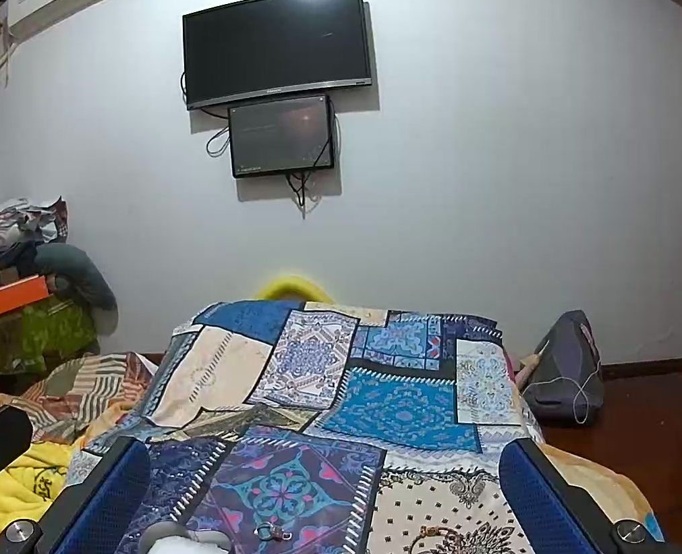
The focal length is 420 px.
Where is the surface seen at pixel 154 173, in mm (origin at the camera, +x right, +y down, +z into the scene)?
(-788, -465, 1631)

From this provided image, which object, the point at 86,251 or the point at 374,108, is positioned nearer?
the point at 374,108

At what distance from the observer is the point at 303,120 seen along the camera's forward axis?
4.822 feet

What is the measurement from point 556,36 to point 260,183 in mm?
1396

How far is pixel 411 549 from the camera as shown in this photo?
13.97 inches

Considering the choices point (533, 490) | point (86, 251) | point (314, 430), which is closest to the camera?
point (533, 490)

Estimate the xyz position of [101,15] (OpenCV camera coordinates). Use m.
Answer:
(-1.112, -1.315, 1.475)

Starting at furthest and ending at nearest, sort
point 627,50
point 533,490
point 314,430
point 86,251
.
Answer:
point 86,251 > point 627,50 > point 314,430 > point 533,490

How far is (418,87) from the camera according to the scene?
1.471 m

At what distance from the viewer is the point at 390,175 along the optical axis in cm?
156.1

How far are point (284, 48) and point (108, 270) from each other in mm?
1254

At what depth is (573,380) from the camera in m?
1.345

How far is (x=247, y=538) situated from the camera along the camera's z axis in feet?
1.205

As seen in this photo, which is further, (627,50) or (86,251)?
(86,251)

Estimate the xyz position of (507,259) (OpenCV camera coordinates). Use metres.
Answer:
(0.670, -0.083, 1.589)

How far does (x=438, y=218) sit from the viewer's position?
62.24 inches

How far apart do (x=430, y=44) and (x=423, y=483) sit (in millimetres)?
1541

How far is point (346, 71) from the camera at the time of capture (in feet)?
4.666

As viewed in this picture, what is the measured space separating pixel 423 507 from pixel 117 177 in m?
1.803

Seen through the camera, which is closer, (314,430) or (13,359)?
(314,430)

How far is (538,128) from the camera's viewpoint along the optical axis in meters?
1.457

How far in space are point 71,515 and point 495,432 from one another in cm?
67.5

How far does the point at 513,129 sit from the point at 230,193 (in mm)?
1155
